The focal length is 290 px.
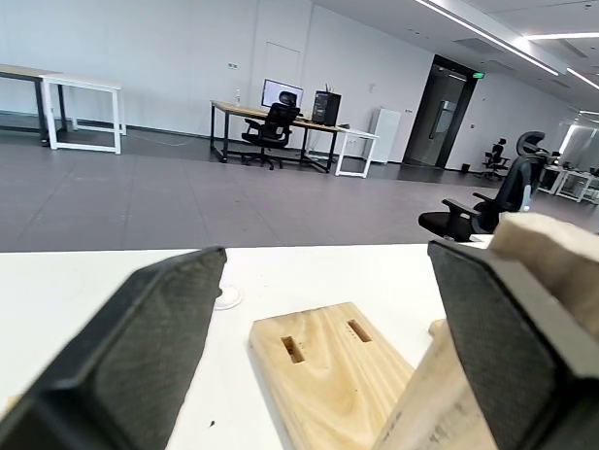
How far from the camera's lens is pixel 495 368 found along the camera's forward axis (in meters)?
0.063

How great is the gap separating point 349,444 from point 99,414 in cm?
23.6

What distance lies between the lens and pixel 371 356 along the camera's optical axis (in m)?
0.314

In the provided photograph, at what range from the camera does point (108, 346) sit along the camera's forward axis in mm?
51

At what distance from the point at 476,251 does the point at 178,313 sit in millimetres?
77

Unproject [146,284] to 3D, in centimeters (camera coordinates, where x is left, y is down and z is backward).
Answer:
(3.3, 1.3, -6.4)

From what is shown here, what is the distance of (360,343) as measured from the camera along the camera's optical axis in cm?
33.1

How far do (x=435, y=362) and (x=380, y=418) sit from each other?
16.2 centimetres

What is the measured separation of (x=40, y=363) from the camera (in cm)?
27.0

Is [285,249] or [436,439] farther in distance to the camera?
[285,249]

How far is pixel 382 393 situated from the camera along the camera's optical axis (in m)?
0.269

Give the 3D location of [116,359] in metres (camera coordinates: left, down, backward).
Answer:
(0.032, 0.024, -0.052)

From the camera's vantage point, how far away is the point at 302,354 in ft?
0.982

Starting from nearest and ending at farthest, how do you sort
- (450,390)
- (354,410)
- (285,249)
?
(450,390)
(354,410)
(285,249)

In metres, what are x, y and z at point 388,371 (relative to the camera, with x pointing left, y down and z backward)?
(-0.092, 0.152, -0.295)

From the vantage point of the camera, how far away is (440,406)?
4.86 inches

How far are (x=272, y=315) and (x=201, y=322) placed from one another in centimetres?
31.7

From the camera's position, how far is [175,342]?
0.227 feet

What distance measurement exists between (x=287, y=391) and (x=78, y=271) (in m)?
0.332

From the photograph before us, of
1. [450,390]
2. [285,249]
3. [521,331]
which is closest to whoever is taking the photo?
[521,331]

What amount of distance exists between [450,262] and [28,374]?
359mm

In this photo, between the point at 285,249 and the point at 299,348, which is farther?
the point at 285,249

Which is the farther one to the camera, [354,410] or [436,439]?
[354,410]
